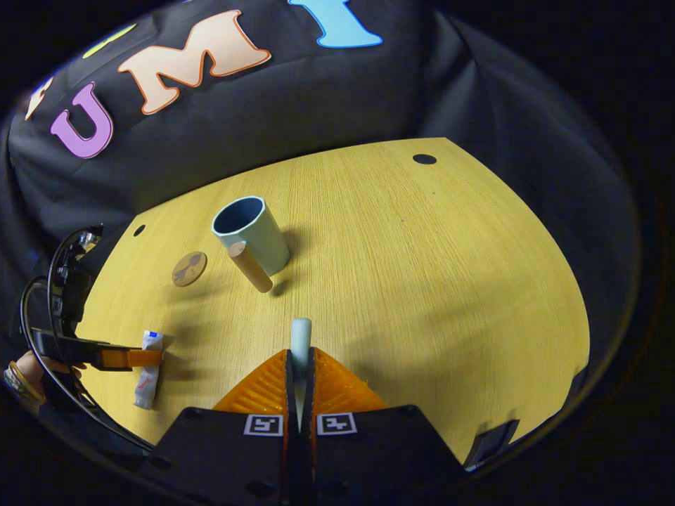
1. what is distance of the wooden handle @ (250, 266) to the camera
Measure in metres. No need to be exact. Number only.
0.23
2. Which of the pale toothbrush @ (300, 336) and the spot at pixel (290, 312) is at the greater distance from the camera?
spot at pixel (290, 312)
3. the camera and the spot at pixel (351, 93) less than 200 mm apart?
no
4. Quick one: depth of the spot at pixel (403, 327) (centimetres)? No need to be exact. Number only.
22
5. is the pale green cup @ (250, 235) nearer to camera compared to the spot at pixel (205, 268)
yes
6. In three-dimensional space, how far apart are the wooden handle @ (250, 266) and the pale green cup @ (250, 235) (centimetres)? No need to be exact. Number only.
4
